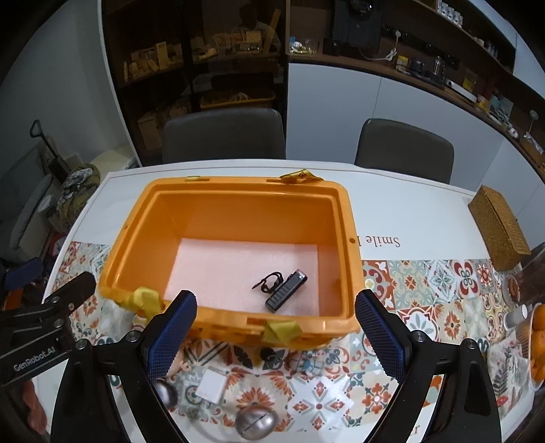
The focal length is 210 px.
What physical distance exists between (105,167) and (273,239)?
143.0cm

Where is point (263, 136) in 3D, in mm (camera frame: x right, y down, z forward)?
(-34, -280, 552)

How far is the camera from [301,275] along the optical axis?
0.304 meters

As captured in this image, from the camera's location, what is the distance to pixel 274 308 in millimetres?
278

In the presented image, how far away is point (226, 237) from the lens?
1.198 feet

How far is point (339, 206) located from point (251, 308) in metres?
0.195

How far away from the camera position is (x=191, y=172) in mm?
526

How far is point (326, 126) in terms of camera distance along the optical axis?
0.821m

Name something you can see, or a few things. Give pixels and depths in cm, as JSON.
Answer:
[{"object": "small white plug", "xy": [212, 388], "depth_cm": 22.1}]

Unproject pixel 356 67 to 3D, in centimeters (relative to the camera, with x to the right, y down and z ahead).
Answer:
(31.8, -66.4, 59.0)

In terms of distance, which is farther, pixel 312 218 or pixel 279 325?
pixel 312 218

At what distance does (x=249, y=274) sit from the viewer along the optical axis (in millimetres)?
340

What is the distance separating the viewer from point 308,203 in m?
0.287

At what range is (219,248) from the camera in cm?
36.8

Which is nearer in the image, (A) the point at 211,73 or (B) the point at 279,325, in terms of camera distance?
(B) the point at 279,325

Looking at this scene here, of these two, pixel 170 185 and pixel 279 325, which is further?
pixel 170 185

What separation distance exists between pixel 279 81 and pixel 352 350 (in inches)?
54.16

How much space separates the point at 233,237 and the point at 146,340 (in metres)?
0.301
